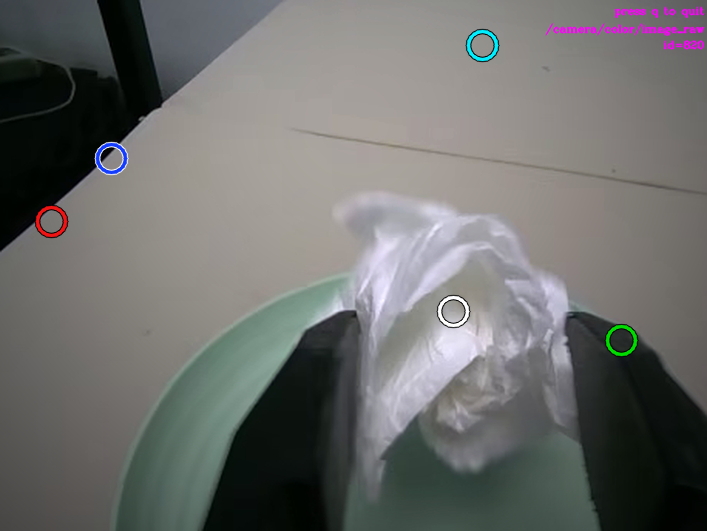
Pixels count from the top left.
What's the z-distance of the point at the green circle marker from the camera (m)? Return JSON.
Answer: {"result_m": 0.098}
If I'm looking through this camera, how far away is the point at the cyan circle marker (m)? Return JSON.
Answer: {"result_m": 0.533}
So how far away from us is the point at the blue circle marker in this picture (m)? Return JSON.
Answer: {"result_m": 0.403}
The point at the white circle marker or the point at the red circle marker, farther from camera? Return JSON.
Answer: {"result": "point at the red circle marker"}
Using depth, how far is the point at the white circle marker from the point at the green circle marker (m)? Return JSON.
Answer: {"result_m": 0.031}
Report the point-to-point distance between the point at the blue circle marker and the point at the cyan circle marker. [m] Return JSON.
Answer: {"result_m": 0.327}
